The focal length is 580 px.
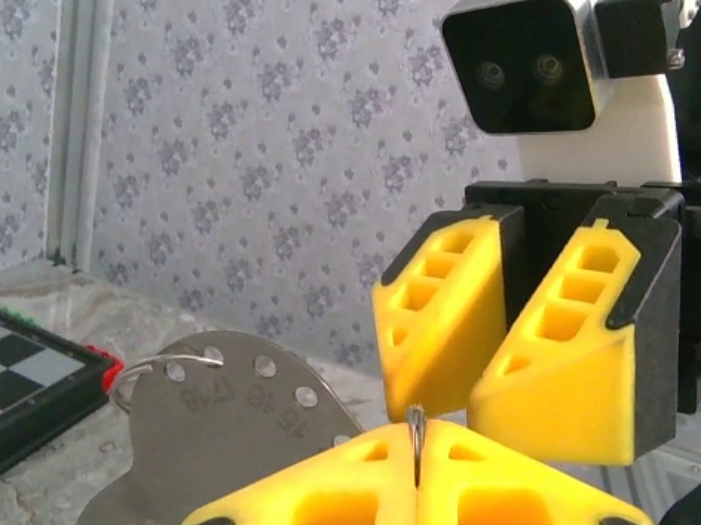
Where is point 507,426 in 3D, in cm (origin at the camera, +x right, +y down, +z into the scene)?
(3.3, 3.5, 12.1)

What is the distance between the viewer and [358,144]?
70.0 cm

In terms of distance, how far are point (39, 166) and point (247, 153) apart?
10.49 inches

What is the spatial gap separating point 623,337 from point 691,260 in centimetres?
6.3

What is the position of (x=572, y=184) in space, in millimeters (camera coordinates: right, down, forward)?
(69, -24, 176)

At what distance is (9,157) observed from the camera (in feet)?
2.372

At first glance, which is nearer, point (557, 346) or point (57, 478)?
point (557, 346)

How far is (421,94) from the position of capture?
66.0cm

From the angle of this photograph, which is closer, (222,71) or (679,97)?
(679,97)

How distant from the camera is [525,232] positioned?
18.1 cm

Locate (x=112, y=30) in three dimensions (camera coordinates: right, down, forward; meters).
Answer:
(-0.297, -0.291, 0.743)

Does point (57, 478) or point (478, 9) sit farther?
point (57, 478)

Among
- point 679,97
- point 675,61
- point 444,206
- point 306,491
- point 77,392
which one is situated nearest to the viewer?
point 306,491

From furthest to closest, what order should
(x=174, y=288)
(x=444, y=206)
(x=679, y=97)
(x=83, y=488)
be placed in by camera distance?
(x=174, y=288) → (x=444, y=206) → (x=83, y=488) → (x=679, y=97)

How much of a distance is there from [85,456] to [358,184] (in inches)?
15.82

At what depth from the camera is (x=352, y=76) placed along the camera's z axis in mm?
677

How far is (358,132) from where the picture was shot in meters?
0.695

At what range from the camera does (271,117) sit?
722 millimetres

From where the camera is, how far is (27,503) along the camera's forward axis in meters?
0.449

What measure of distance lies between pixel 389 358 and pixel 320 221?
609mm

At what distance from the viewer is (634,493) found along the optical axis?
1.953 feet

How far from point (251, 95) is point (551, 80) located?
609 millimetres

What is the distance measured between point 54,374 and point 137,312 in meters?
0.198
